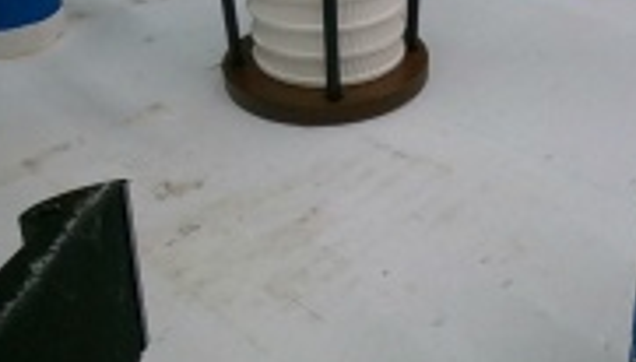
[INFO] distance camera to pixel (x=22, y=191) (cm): 34.0
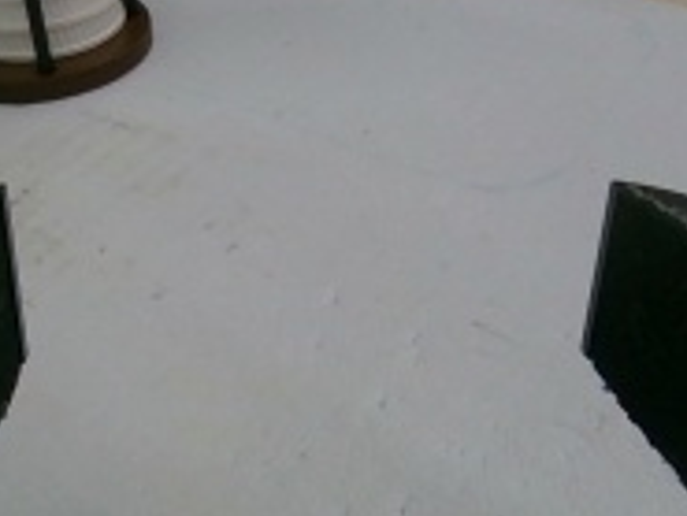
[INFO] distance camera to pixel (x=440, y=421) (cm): 22.1
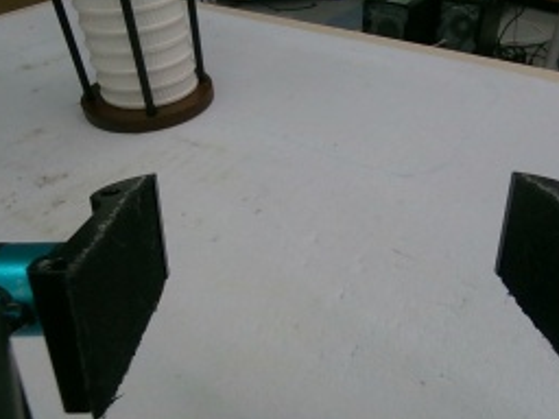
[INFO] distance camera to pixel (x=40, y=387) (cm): 19.9
